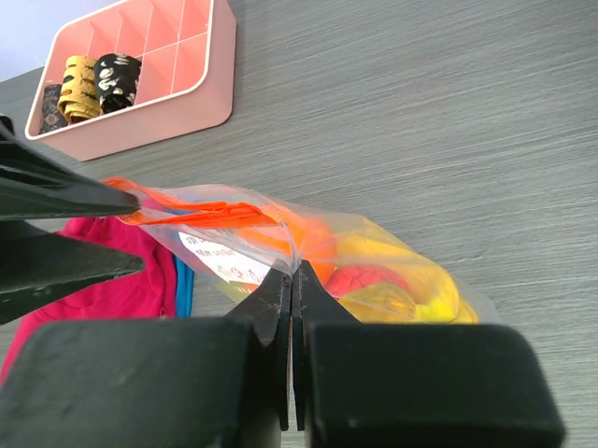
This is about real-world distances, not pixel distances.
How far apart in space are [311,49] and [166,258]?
0.349 metres

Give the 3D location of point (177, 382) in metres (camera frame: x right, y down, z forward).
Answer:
(-0.011, 0.014, 0.031)

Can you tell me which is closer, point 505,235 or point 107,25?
point 505,235

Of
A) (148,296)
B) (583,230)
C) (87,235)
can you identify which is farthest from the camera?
(87,235)

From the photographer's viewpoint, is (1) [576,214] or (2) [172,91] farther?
(2) [172,91]

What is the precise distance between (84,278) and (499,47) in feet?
1.569

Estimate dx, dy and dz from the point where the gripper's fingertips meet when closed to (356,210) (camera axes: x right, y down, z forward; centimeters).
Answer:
(6.5, -3.3, 25.7)

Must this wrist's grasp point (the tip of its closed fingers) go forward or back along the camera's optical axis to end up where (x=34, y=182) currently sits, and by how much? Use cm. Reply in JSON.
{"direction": "forward", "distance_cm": 2.8}

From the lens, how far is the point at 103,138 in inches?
20.70

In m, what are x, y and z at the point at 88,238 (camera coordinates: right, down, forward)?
(-0.267, 0.019, 0.458)

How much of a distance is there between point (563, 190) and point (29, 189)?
0.416 m

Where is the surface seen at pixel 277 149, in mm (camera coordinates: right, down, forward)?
(-30, -95, 473)

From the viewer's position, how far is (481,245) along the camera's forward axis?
351 mm

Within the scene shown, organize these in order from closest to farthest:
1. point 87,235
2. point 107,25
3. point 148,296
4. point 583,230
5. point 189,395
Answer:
1. point 189,395
2. point 583,230
3. point 148,296
4. point 87,235
5. point 107,25

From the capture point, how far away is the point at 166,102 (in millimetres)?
457

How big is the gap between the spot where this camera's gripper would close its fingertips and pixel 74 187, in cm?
12.1

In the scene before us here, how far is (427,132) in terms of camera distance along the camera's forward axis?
41.2 centimetres

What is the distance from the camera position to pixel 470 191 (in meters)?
0.373

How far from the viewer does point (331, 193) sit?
42.4cm

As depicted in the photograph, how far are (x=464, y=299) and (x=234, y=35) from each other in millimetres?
505

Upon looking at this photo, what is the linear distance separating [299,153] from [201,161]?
0.145 meters

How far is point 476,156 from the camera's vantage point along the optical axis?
0.384 m

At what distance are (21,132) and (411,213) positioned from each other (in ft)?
2.400

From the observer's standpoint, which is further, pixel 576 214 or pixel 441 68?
pixel 441 68

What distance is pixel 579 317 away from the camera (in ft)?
1.002

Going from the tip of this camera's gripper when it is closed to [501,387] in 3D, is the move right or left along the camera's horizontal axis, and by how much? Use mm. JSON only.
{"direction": "right", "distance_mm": 20}

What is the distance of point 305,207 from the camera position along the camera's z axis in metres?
0.423
